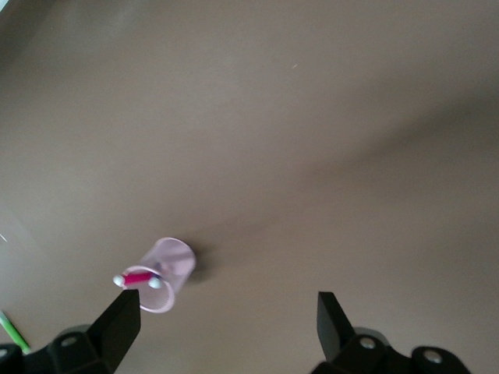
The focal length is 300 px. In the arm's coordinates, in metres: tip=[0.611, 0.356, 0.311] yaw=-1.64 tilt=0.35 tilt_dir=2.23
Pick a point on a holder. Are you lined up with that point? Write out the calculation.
Holder: pixel (164, 273)
Where the gripper would land: (296, 157)
Offset right in the image ≈ -0.198 m
Offset up in the image ≈ -0.184 m
Image right, in the arm's axes = (cos(yaw), sin(yaw)) = (cos(-1.64), sin(-1.64)) = (-0.069, -0.998)
Image up, in the arm's axes = (-sin(yaw), cos(yaw)) = (0.998, -0.069)
Move = offset right * image right + offset up * image up = -0.198 * (-0.069, -0.998) + (-0.184) * (0.998, -0.069) = (-0.170, 0.210) m
Goal = tip + move = (0.611, 0.356) + (-0.170, 0.210) = (0.441, 0.566) m
Distance to move = sqrt((-0.170)^2 + 0.210^2) = 0.270 m
Lined up (within 0.02 m)? 0.270 >= 0.02, so no
